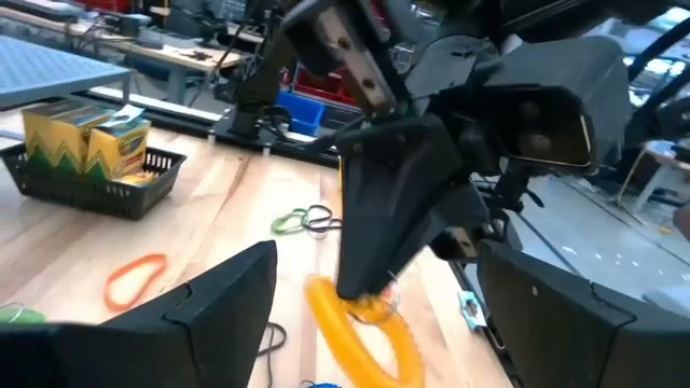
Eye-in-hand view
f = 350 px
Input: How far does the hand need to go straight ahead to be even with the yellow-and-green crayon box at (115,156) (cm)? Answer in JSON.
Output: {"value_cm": 27.3}
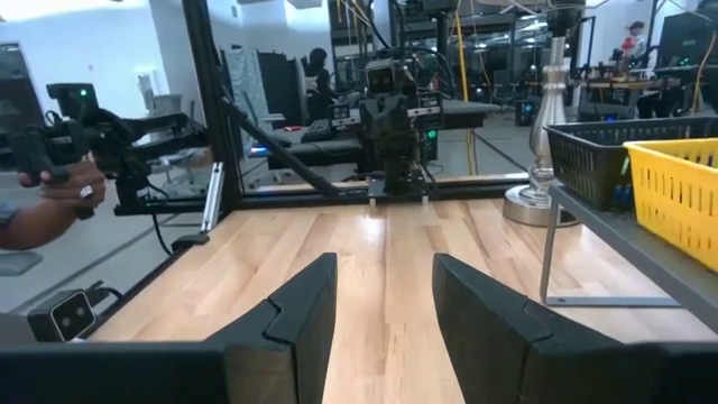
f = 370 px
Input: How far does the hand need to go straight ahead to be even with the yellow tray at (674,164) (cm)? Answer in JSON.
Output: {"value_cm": 10.3}
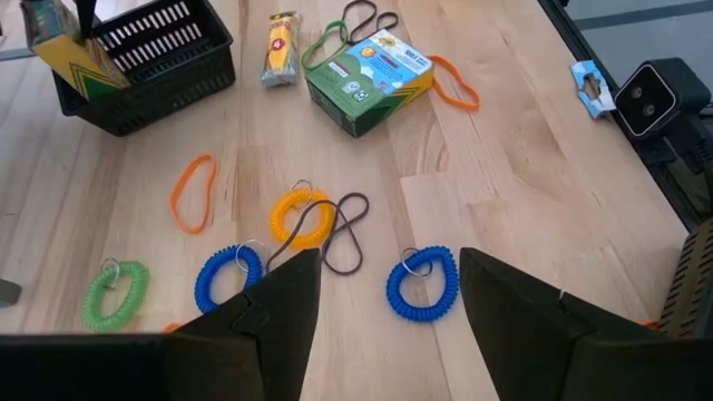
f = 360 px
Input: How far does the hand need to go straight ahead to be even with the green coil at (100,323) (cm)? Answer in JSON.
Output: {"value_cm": 11.9}
